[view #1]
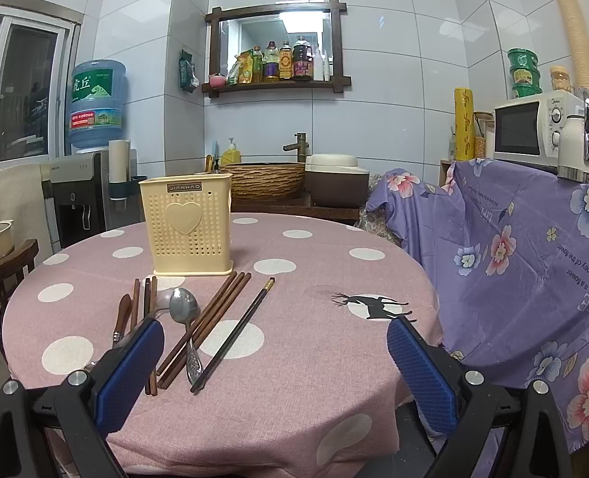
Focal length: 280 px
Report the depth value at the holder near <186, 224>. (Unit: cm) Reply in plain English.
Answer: Its depth is about 39.6 cm.
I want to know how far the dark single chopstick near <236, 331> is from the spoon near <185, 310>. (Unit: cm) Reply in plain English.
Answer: About 6.8 cm, straight-line.
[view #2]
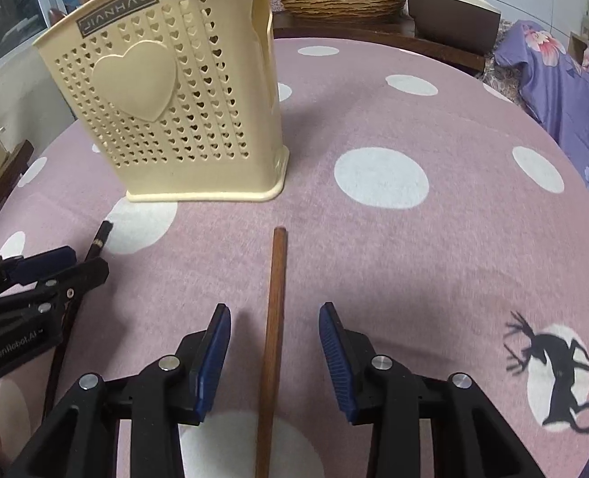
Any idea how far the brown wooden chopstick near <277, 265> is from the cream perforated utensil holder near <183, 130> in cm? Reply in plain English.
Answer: Around 9.7 cm.
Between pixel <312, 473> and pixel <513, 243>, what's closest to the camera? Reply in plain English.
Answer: The nearer one is pixel <312, 473>.
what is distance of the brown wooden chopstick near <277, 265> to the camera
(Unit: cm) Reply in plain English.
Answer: Looks like 15.0 cm.
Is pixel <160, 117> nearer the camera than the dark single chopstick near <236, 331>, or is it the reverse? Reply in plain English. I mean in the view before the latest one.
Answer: The dark single chopstick near <236, 331> sits closer.
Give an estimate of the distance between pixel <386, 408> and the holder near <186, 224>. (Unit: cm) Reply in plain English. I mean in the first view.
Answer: I'd say 35.8 cm.
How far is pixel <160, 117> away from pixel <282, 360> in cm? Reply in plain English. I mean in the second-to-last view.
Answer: It's about 113.8 cm.
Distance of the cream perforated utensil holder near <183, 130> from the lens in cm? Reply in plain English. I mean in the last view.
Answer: Somewhere near 14.6 cm.
